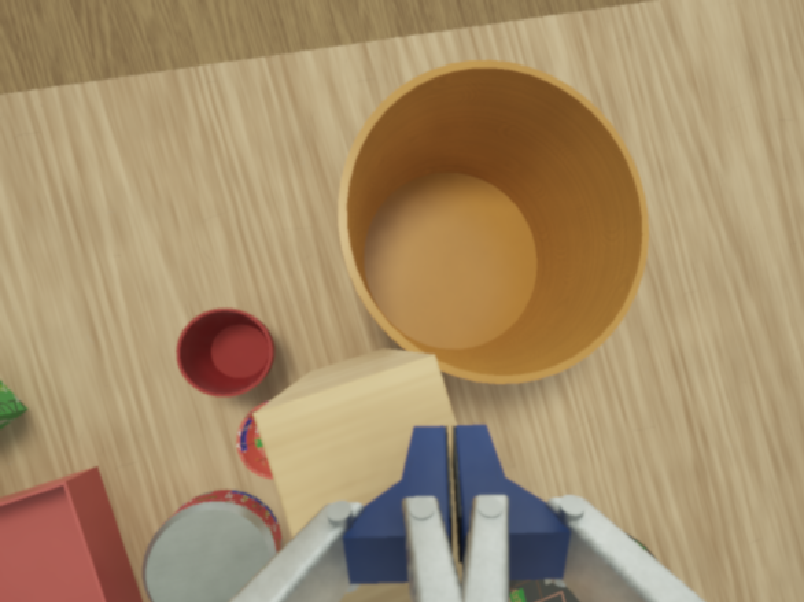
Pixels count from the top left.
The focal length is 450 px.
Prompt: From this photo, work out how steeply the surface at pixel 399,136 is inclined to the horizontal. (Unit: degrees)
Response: roughly 84 degrees

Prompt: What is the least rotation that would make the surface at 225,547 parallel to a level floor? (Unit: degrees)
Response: roughly 0 degrees

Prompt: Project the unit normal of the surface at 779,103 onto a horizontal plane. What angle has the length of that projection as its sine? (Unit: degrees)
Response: roughly 0 degrees

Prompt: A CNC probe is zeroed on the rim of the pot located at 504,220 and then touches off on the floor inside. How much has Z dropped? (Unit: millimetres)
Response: roughly 124 mm

